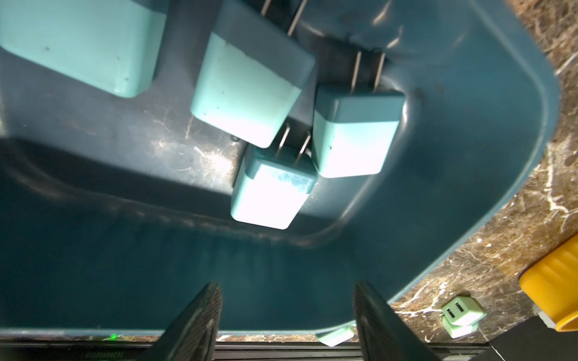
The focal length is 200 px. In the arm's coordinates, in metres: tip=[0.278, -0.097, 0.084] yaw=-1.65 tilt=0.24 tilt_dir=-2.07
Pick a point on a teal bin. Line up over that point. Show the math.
Teal bin: at (121, 232)
Going straight down, the gripper lands at: (271, 226)
Offset right in the picture ≈ -0.090 m
Offset up in the picture ≈ 0.003 m
Picture right, in the arm's axes = (cos(yaw), sin(yaw)) = (cos(-1.65), sin(-1.65)) = (-0.079, -0.997)
Picture up, in the arm's axes = (-sin(yaw), cos(yaw)) = (0.997, -0.079)
Move = offset right × picture right + offset up × picture up = -0.090 × (-0.079, -0.997) + 0.003 × (0.997, -0.079) = (0.010, 0.089) m
New position = tip + move = (0.278, -0.097) + (0.010, 0.089) = (0.288, -0.008) m
Distance to move = √(0.010² + 0.089²) = 0.090 m
Lined up before the move (within 0.02 m)? 0.090 ≥ 0.02, so no
